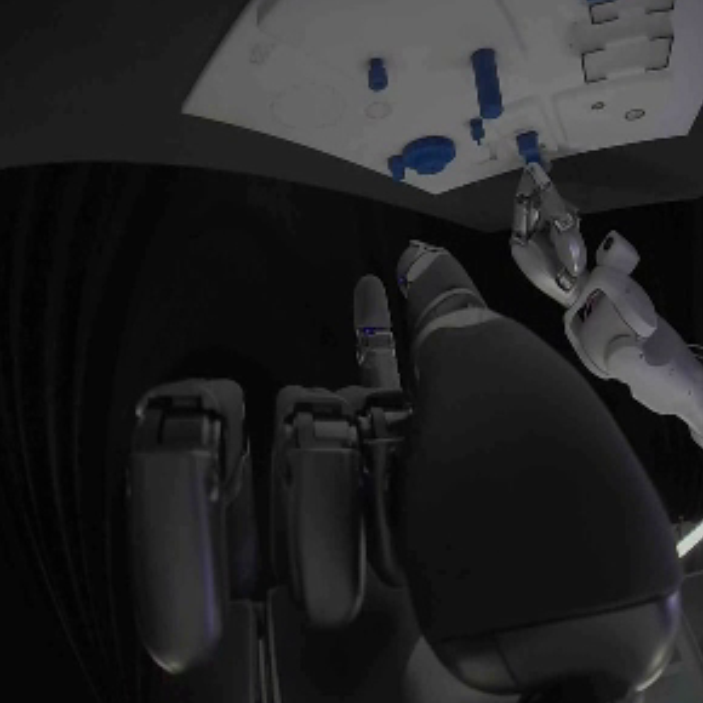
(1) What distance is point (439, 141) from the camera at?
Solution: ~33.4 cm
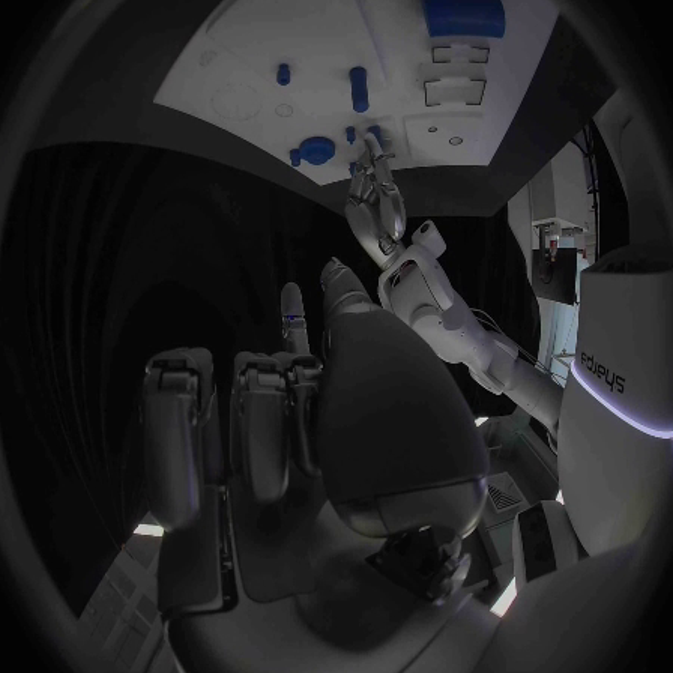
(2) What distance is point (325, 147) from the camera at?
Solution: ~29.1 cm
